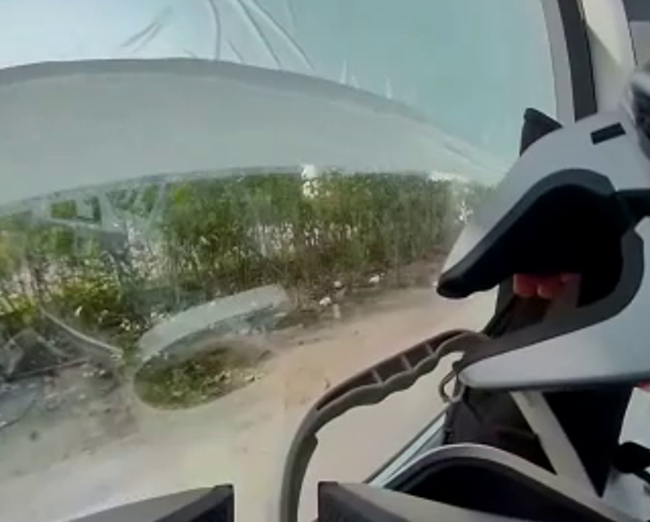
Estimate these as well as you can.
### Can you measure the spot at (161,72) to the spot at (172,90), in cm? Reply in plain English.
roughly 0.9 centimetres

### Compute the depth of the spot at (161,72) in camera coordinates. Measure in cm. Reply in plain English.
Roughly 11.0 centimetres from the viewpoint.

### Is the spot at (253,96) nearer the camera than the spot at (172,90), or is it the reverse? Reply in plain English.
That would be the spot at (172,90).

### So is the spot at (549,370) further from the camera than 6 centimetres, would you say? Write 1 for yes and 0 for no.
1

